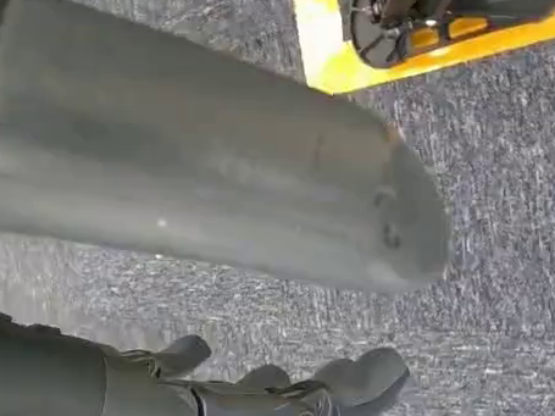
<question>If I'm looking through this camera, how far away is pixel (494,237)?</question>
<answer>57.7 centimeters</answer>
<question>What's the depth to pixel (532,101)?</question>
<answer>54.2 centimeters</answer>
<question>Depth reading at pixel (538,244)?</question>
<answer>55.4 centimeters</answer>
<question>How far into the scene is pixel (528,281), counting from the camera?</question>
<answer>56.4 centimeters</answer>
